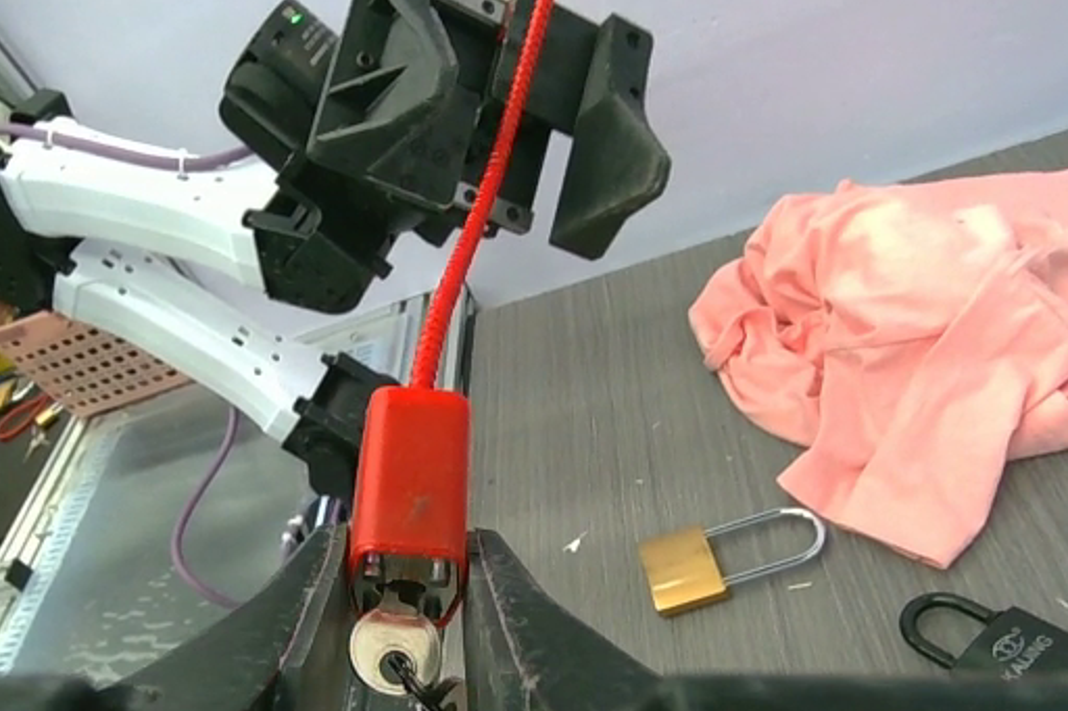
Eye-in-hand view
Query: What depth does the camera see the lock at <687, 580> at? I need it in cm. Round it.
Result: 52 cm
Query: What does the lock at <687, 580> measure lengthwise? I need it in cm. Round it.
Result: 11 cm
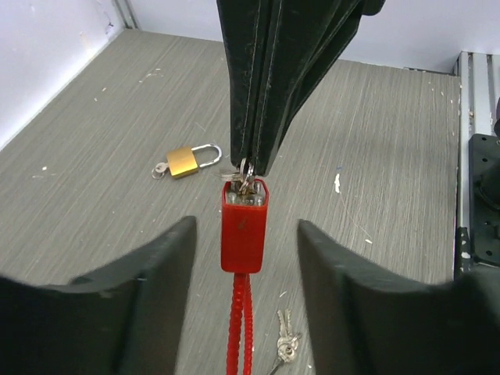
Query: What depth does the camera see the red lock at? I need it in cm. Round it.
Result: 11 cm
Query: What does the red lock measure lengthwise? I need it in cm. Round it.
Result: 3 cm
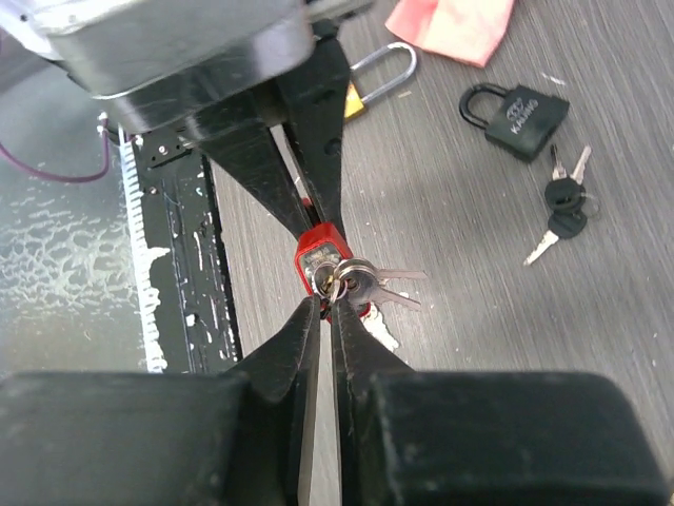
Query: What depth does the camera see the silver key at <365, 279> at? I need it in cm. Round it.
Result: 15 cm
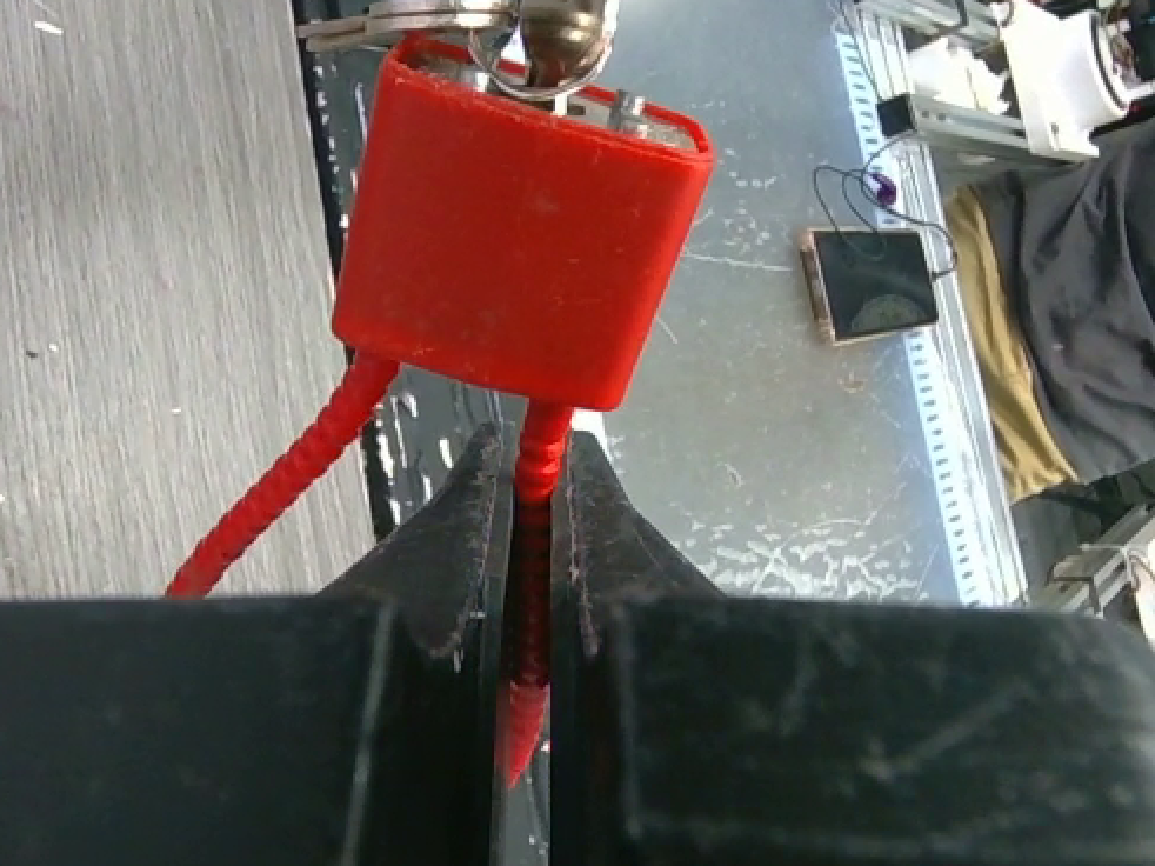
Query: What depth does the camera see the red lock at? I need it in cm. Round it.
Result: 9 cm
